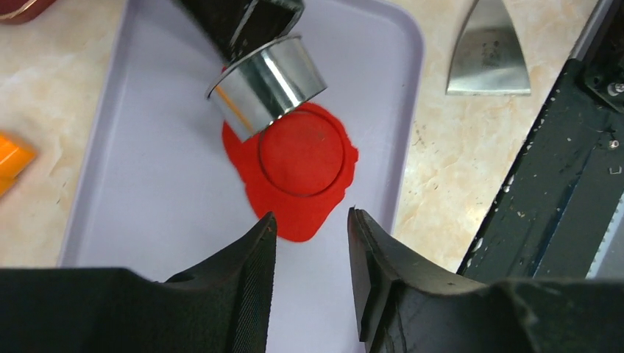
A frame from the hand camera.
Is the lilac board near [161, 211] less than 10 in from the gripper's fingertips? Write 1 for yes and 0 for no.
1
